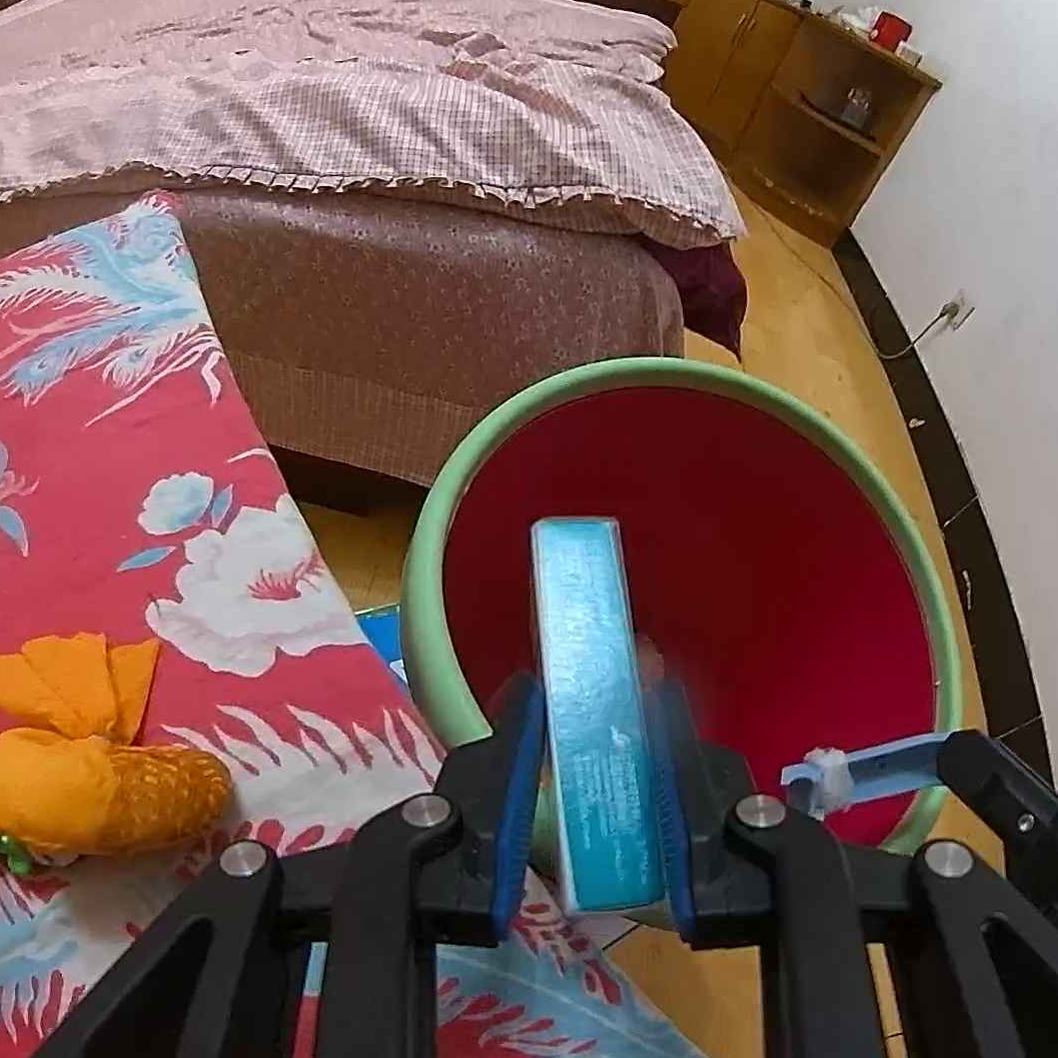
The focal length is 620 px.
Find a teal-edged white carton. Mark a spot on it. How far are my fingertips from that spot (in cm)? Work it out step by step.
Where the fingertips would meet: at (607, 698), depth ≈ 13.1 cm
Teal-edged white carton: at (607, 835), depth ≈ 9.8 cm
Ahead = object depth - fingertip depth = 9.8 - 13.1 = -3.3 cm
Right of the fingertips ≈ 0.0 cm
Down from the fingertips ≈ 1.7 cm
Total distance = √(ahead² + right² + down²) = √((-3.3)² + 0.0² + 1.7²) = 3.7 cm
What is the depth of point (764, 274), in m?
1.653
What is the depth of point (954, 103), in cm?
134.6
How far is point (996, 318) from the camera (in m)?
1.172
